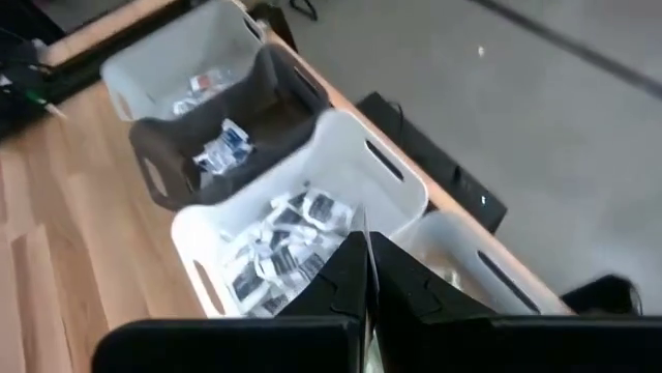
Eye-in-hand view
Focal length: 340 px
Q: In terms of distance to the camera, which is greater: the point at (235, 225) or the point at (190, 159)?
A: point at (190, 159)
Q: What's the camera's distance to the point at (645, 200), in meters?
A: 1.109
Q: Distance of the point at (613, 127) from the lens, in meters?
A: 1.261
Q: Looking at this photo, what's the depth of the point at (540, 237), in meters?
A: 1.113
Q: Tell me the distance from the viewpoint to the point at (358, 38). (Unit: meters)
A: 1.777
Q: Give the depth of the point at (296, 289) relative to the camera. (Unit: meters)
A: 0.290
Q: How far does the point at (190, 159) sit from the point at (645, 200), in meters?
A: 1.404
